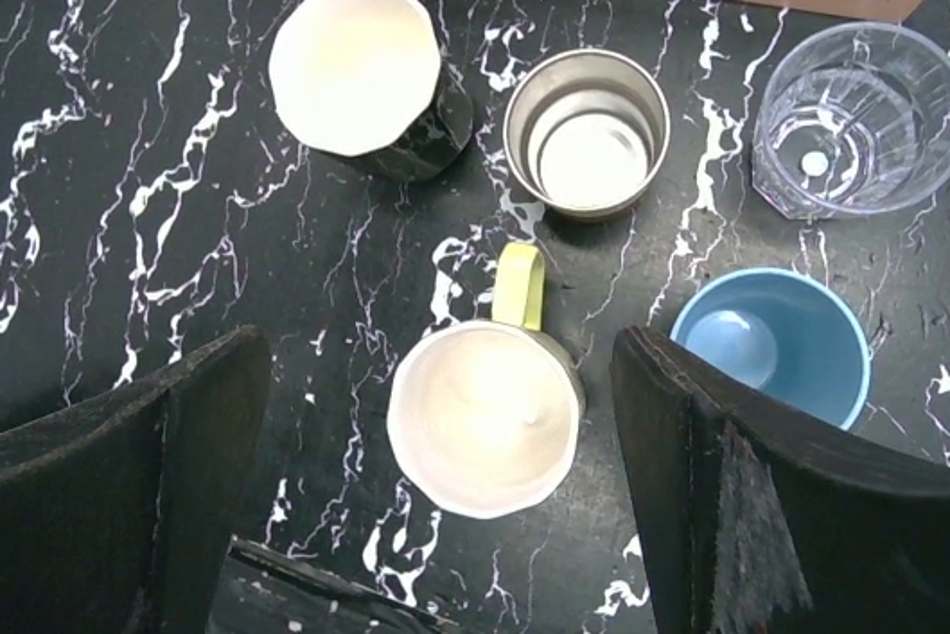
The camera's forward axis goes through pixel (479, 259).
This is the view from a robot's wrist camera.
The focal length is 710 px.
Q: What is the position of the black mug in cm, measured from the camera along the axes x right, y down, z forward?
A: [-5.3, -8.0, 32.6]
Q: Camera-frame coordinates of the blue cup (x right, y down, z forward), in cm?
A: [15.4, 3.5, 37.7]
